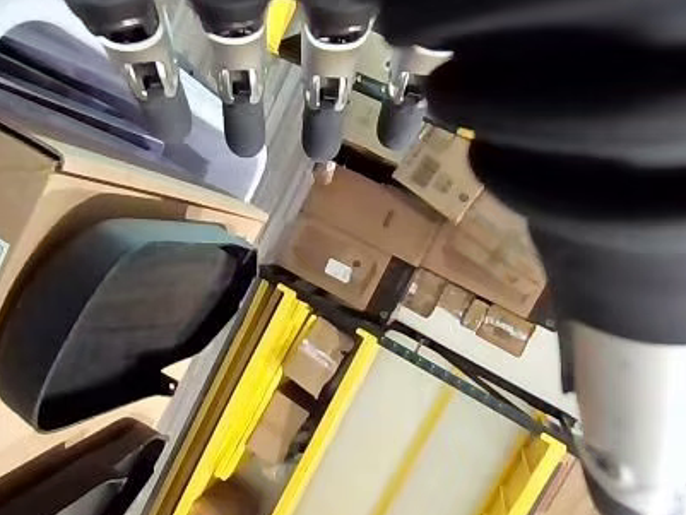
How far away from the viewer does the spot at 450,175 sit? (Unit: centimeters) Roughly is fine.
162 cm.
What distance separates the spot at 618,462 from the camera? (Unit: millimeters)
91 mm.
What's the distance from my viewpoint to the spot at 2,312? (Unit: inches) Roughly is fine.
12 in.
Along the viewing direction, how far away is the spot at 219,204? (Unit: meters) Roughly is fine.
0.52 m.
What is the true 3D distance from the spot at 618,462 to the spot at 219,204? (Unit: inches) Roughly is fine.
18 in.
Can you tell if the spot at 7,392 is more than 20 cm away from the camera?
Yes.
